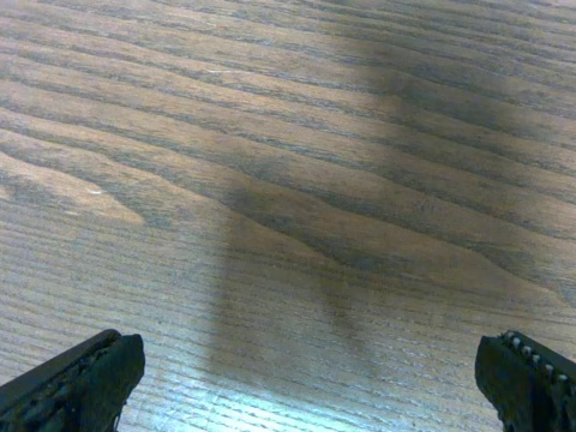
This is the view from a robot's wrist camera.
* **depth reading for the surface at x=66, y=292:** 159 mm
* **Euclidean distance the surface at x=66, y=292 to the surface at x=39, y=310:** 13 mm
* **the surface at x=55, y=53 camera depth:** 177 mm
* **the surface at x=558, y=228-the surface at x=274, y=34 closer to camera:** The surface at x=558, y=228
* **the surface at x=564, y=95 to the surface at x=274, y=34 dist:** 120 mm
* **camera range to the surface at x=139, y=367:** 99 mm
